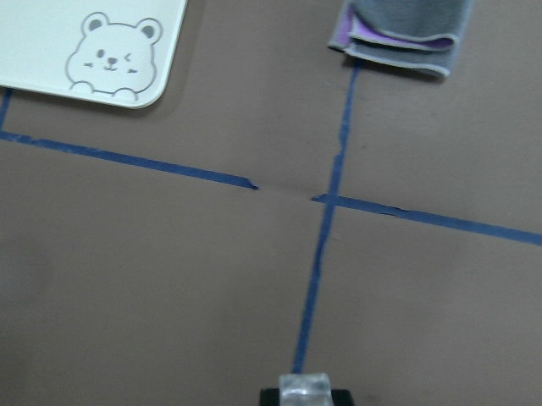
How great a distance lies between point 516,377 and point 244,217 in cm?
28.2

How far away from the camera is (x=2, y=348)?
417 millimetres

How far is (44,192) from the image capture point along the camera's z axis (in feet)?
1.429

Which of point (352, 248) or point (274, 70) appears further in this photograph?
point (274, 70)

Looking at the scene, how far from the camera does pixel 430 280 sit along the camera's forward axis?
0.360 m

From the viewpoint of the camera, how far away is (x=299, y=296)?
0.376 m

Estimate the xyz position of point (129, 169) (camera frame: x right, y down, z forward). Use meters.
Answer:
(-0.154, -0.035, 0.423)

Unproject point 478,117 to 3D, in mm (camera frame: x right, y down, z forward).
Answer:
(198, -81, 374)

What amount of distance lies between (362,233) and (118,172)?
0.265m

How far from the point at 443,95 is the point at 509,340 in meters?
0.234

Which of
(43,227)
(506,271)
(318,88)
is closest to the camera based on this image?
(506,271)

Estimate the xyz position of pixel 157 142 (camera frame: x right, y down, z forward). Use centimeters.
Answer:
(-12.4, -6.4, 42.2)

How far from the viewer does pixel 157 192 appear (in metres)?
0.415

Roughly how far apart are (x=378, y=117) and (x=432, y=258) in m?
0.146

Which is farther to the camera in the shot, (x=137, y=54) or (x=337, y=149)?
(x=137, y=54)

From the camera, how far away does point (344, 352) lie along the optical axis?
363 mm

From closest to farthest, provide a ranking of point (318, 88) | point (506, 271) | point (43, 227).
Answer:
1. point (506, 271)
2. point (318, 88)
3. point (43, 227)

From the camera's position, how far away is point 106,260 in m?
0.413

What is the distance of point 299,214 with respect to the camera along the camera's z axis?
388 millimetres

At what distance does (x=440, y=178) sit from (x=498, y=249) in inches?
3.20

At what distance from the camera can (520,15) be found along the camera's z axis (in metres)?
0.382

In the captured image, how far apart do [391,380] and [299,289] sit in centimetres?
11.4

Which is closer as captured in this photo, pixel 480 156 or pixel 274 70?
pixel 480 156
